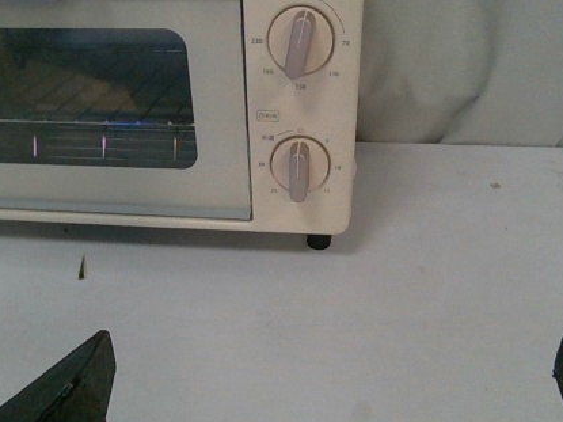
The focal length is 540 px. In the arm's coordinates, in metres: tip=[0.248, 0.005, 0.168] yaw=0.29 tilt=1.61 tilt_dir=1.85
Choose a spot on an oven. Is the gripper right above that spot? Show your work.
Oven: at (49, 197)
Spot straight below the gripper: below the picture
Gap right in the picture ~ -0.169 m
Gap up in the picture ~ 0.259 m
Picture right, in the arm's axes = (cos(yaw), sin(yaw)) = (cos(0.29), sin(0.29)) = (0.958, 0.286)
Picture up, in the arm's axes = (-sin(yaw), cos(yaw)) = (-0.286, 0.958)
Move = gap right * picture right + gap up * picture up = -0.169 * (0.958, 0.286) + 0.259 * (-0.286, 0.958) = (-0.236, 0.200) m
New position = tip + move = (0.248, 0.005) + (-0.236, 0.200) = (0.012, 0.205) m
Distance to move = sqrt((-0.236)**2 + 0.200**2) = 0.309 m
Lined up (within 0.02 m)? 0.309 >= 0.02, so no
